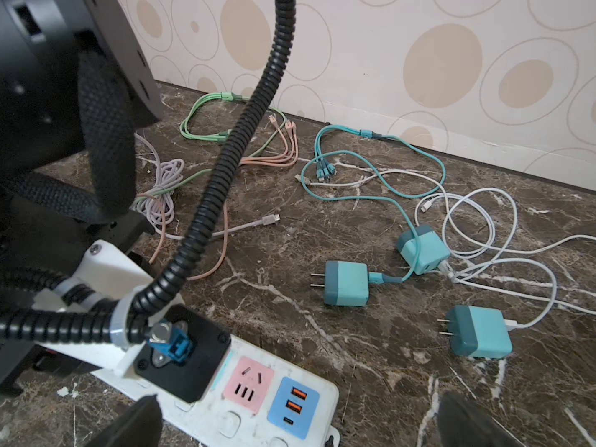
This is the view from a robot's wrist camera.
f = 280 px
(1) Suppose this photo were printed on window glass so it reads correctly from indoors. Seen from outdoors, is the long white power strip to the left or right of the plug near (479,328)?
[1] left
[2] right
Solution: [2] right
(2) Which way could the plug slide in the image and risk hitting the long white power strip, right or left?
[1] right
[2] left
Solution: [2] left
